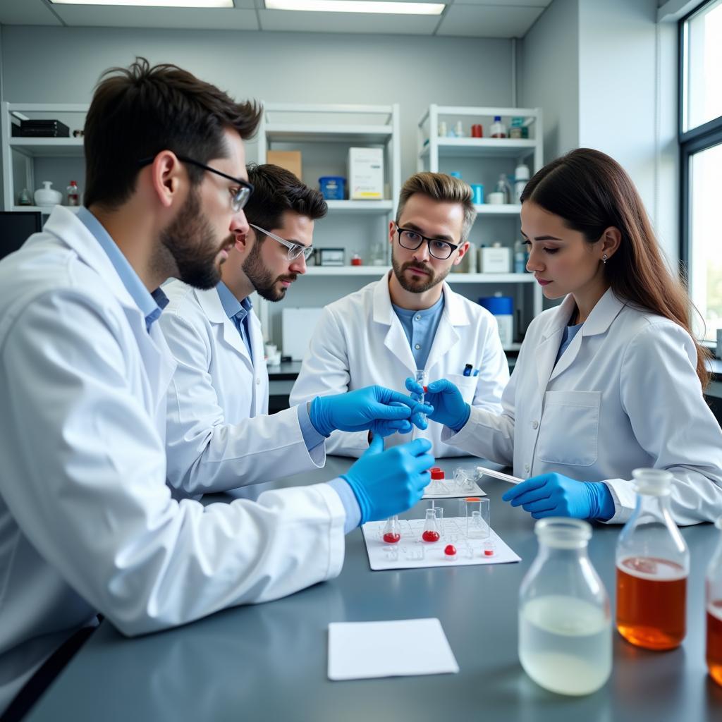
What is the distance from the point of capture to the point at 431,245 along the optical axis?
211cm

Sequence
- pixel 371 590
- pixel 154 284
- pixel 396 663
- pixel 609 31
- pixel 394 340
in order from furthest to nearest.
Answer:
pixel 609 31
pixel 394 340
pixel 154 284
pixel 371 590
pixel 396 663

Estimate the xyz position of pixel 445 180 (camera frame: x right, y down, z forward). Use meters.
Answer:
(0.30, -0.65, 2.14)

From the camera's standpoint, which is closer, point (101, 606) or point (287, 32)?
point (101, 606)

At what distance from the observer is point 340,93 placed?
152 inches

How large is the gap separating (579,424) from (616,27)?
2755 millimetres

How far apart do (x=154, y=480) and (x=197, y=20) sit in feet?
11.8

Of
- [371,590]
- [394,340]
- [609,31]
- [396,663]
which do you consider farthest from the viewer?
[609,31]

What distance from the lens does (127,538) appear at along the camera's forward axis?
0.74 metres

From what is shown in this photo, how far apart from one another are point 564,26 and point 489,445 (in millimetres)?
2778

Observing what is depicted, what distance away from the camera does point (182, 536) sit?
809 millimetres

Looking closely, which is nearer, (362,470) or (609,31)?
(362,470)

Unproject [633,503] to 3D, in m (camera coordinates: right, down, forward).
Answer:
(0.51, 0.27, 1.11)

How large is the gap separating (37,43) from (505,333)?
3384 mm

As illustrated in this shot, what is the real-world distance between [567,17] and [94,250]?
10.7 ft

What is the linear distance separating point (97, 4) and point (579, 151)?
3.19m

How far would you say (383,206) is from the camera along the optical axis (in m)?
3.45

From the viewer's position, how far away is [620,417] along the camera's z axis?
1.30m

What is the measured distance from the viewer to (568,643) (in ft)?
2.04

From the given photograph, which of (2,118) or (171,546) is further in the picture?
(2,118)

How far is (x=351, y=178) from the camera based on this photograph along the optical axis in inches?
135

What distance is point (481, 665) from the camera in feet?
2.35

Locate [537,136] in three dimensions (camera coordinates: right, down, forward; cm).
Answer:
(102, -130, 346)
